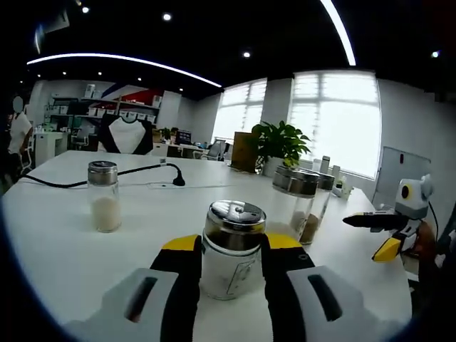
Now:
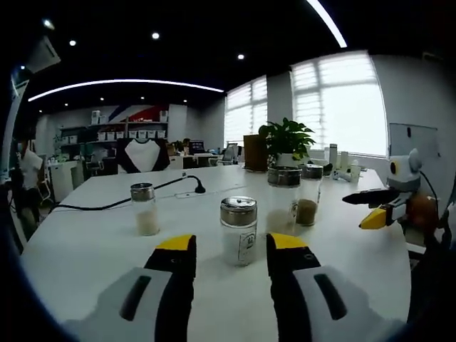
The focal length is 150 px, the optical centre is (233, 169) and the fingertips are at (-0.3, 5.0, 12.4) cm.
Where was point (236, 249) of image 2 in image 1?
[227, 281]
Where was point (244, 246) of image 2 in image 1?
[238, 278]
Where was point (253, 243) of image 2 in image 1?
[250, 271]
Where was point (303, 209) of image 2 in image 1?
[305, 224]
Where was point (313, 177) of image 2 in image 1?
[323, 187]
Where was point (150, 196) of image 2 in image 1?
[111, 180]
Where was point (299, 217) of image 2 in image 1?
[302, 235]
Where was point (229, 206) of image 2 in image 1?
[222, 215]
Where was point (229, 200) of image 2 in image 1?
[222, 206]
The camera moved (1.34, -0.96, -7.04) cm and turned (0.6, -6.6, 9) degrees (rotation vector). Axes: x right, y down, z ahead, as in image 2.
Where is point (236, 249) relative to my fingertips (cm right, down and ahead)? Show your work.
Match in image 1: (227, 281)
Lens distortion: too large to triangulate
Depth by eye ≈ 15.9 cm
Right of the camera ≈ 0.5 cm
Down from the camera ≈ 9.5 cm
From the fingertips = (right, down, depth) - fingertips = (0.5, 9.5, 15.9) - (-0.3, 5.0, 12.4) = (0.8, 4.5, 3.5) cm
If I closed now, would that point be between the fingertips? no
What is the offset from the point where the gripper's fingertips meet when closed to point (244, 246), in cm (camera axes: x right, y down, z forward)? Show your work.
Match in image 1: (238, 278)
Lens distortion: too large to triangulate
Depth by eye ≈ 16.0 cm
Right of the camera ≈ 1.3 cm
Down from the camera ≈ 9.2 cm
From the fingertips = (right, down, depth) - fingertips = (1.3, 9.2, 16.0) - (-0.3, 5.0, 12.4) = (1.6, 4.2, 3.6) cm
If I closed now, would that point be between the fingertips? no
